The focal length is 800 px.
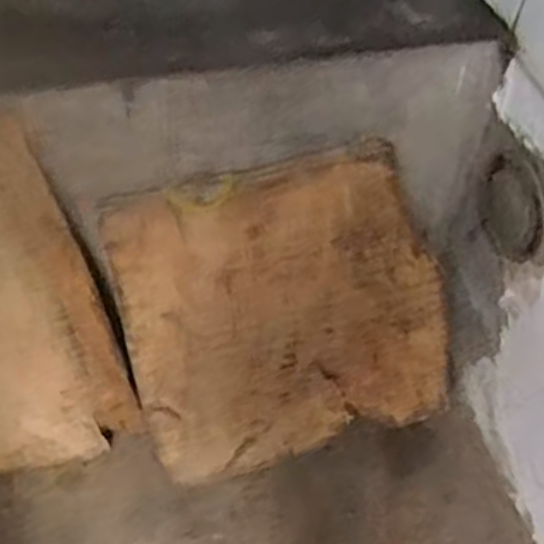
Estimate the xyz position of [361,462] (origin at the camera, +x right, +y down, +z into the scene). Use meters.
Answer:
(0.155, 0.332, 1.379)

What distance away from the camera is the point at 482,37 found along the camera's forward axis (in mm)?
1154

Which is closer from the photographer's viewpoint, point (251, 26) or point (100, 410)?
point (251, 26)

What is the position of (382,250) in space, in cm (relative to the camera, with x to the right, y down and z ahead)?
(17.1, -3.3, 124.2)

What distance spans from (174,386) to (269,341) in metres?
0.165

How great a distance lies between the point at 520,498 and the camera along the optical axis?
1.334 metres

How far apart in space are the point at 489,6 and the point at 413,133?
204mm

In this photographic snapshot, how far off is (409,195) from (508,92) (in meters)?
0.244

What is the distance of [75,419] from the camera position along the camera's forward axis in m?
1.262

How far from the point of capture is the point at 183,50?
1080 millimetres

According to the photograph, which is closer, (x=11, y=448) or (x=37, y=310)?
(x=37, y=310)

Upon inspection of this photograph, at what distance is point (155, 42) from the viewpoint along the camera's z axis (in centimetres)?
108.2

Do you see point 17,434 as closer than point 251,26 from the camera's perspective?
No

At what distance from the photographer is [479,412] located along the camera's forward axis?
1.405 m

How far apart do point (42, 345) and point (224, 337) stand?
10.53 inches

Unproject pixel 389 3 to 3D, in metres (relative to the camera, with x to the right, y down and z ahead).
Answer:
(0.163, -0.374, 1.133)

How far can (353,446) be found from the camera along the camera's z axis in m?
1.383

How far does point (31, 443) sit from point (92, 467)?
0.400 feet

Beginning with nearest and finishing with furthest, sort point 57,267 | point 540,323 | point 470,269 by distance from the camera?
1. point 57,267
2. point 540,323
3. point 470,269

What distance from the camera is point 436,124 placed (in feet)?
3.973

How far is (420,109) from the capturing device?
46.91 inches

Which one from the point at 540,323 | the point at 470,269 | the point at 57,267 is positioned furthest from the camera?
the point at 470,269

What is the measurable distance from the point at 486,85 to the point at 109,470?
86.9 centimetres
